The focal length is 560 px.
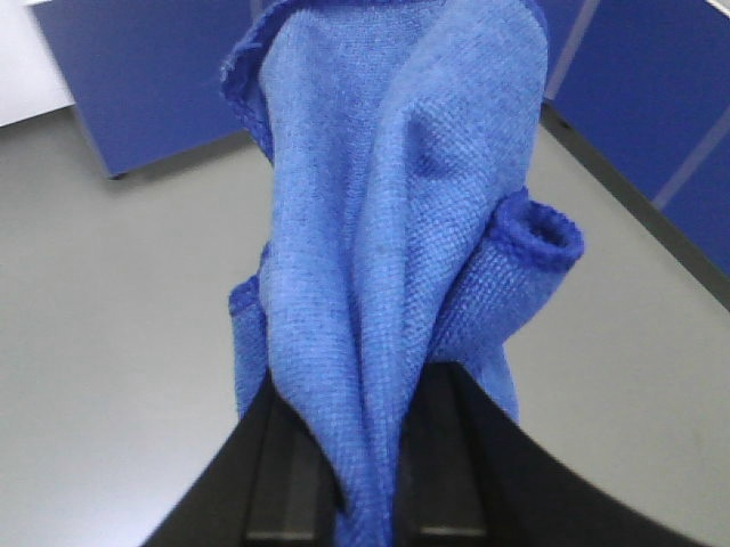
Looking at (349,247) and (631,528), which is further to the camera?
(349,247)

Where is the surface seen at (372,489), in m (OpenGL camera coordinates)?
(0.001, -0.036, -0.088)

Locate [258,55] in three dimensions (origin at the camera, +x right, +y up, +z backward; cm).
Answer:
(-2.5, 4.7, -13.2)

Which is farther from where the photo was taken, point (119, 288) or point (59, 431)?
point (119, 288)

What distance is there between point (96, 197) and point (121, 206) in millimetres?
91

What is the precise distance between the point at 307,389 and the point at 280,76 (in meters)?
0.071

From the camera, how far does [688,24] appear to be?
3.607ft

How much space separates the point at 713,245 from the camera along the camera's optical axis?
126.6 centimetres

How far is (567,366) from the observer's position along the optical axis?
116.4cm

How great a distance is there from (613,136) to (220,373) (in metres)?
1.054

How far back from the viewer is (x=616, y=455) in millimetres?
1078

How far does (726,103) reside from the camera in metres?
1.097

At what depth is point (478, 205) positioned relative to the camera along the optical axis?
112mm

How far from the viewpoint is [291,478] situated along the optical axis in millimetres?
79

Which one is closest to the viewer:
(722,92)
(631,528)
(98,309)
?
(631,528)

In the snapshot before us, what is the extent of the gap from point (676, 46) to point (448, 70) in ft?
4.077

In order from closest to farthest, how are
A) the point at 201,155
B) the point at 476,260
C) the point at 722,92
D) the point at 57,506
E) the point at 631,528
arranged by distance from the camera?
the point at 631,528 → the point at 476,260 → the point at 57,506 → the point at 722,92 → the point at 201,155

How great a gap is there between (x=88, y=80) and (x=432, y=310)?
49.44 inches

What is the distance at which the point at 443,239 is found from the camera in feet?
0.361

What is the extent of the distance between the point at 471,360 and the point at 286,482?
0.050m

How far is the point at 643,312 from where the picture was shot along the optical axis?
1.239m

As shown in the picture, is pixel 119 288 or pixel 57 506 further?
pixel 119 288

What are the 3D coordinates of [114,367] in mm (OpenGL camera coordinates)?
(-496, -225, -1133)
